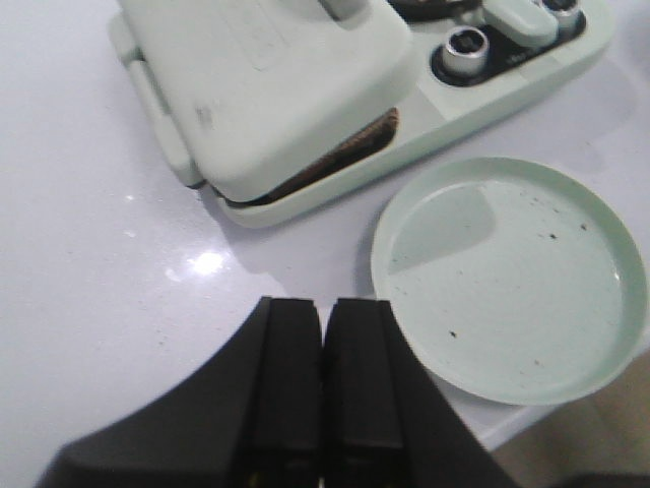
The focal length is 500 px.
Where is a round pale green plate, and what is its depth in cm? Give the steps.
Pixel: (511, 275)
Edges: (472, 393), (547, 168)
Size in pixels = √((547 - 472)² + (393 - 168)²) = 237 px
Actual size ≈ 18.0 cm
Depth = focal length × actual size / size in pixels = 500 × 18.0 / 237 = 38.0 cm
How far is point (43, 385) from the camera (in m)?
0.370
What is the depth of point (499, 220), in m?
0.388
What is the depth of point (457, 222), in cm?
39.1
